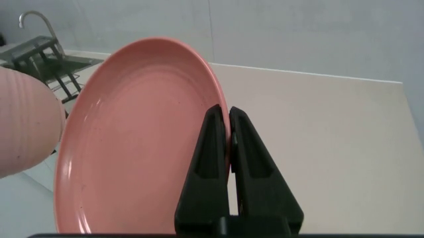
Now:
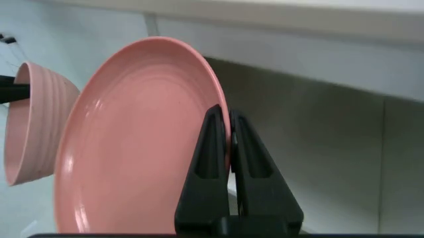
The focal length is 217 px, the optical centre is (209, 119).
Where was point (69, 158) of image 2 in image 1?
moved
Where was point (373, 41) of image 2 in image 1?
out of view
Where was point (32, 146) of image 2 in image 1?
out of view
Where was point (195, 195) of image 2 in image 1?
on the gripper
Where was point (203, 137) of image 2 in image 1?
on the gripper
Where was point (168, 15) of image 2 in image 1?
hidden
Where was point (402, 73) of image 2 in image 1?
out of view
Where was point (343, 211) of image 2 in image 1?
out of view
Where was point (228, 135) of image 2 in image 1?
on the gripper
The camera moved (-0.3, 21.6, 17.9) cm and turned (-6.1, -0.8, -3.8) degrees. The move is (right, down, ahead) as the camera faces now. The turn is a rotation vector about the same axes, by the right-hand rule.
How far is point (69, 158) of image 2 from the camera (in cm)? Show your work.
Match in image 1: it moved, so can't triangulate
Depth ~ 18.7 cm
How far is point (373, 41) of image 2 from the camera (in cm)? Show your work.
Match in image 1: out of view, so can't triangulate
Depth ~ 13.3 cm
